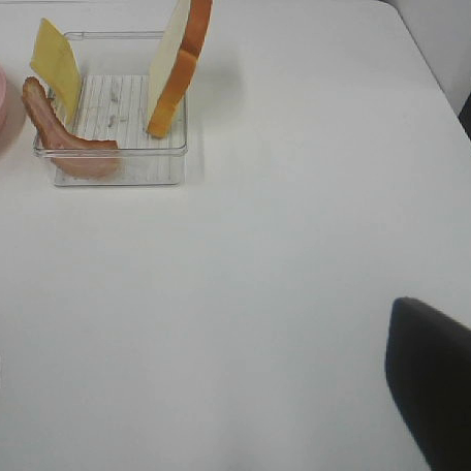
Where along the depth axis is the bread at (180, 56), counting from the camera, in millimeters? Approximately 443 mm.
